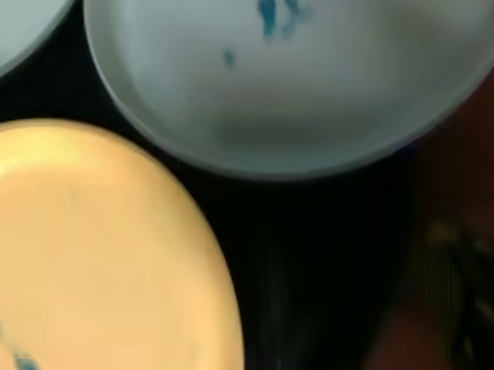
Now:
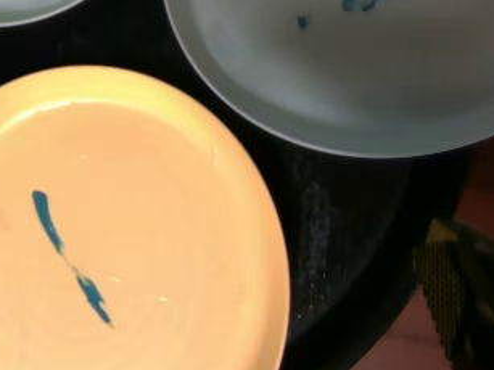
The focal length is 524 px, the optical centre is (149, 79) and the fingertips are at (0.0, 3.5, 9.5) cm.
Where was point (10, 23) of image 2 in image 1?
out of view
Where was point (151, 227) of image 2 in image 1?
[94, 290]
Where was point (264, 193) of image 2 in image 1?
[210, 239]
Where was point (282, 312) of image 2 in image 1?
[235, 368]
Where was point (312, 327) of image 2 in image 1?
out of view
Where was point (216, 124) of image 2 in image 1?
[154, 170]
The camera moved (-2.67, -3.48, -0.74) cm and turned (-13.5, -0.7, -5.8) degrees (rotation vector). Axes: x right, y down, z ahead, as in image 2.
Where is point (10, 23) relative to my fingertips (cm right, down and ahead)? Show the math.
In image 1: out of view, so can't triangulate
Depth ≈ 25.7 cm
Right of the camera = (x − centre x) × depth / focal length = (10 − 149) × 25.7 / 524 = -6.8 cm
Down from the camera = (y − centre y) × depth / focal length = (23 − 79) × 25.7 / 524 = -2.7 cm
Offset = (right, down, depth) − fingertips = (-6.8, -2.7, 25.7) − (0.0, 3.5, 9.5) = (-6.8, -6.2, 16.2) cm
Between the fingers? no
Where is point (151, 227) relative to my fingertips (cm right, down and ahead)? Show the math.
In image 1: (94, 290)
Lens distortion: small
With the camera's turn undone = (94, 290) rotated by (13.5, 0.7, 5.8) degrees = (90, 151)
Shift in y = 151 − 227 = -76 px
Pixels from centre = 151 − 79 = 72 px
Depth = (focal length × move down − pixels from centre × move ahead) / shift = (524 × (-3.48) − 72 × (-0.74)) / (-76) = (-1823.52 − (-53.28)) / (-76) = -1770.24 / (-76) = 23.3 cm
Right of the camera = (x − centre x) × depth / focal length = (151 − 149) × 23.3 / 524 = 0.1 cm
Down from the camera = (y − centre y) × depth / focal length = (227 − 79) × 23.3 / 524 = 6.6 cm
Offset = (right, down, depth) − fingertips = (0.1, 6.6, 23.3) − (0.0, 3.5, 9.5) = (0.1, 3.1, 13.8) cm
Between the fingers? no
